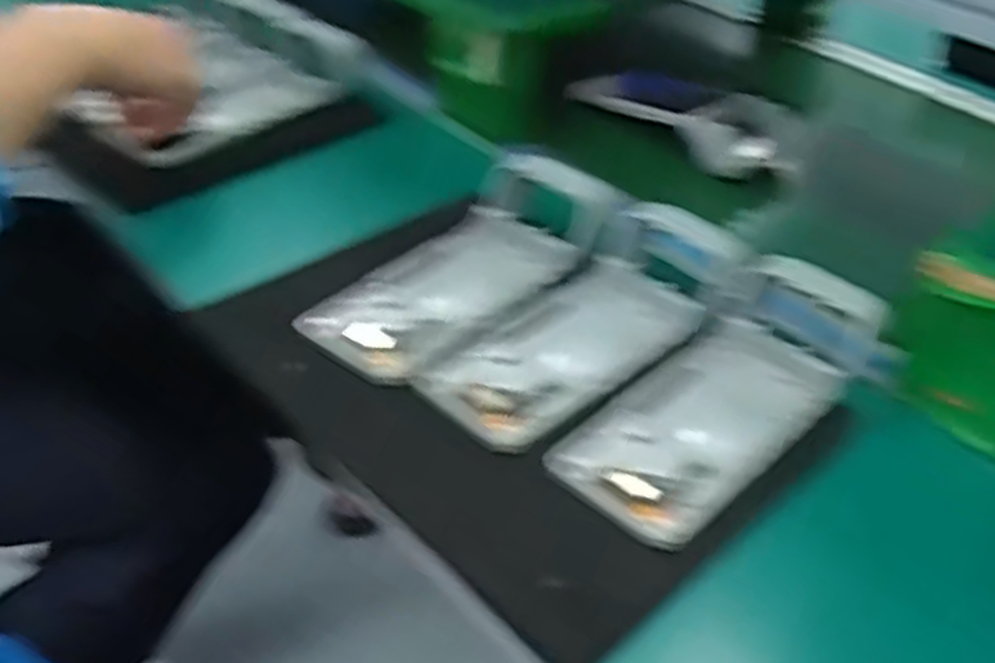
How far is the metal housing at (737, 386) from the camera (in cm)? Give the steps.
Edges: (603, 515), (853, 284)
Real size ~ 19.5 cm
Size in the image = sqrt((853 - 603)**2 + (515 - 284)**2) = 340 px
Focal length ~ 930 px
Depth = focal length * real size / size in the image = 930 * 19.5 / 340 = 53.3 cm
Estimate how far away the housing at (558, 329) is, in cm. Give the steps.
Edges: (465, 430), (719, 227)
Real size ~ 20.2 cm
Size in the image = sqrt((719 - 465)**2 + (430 - 227)**2) = 325 px
Depth = focal length * real size / size in the image = 930 * 20.2 / 325 = 57.8 cm
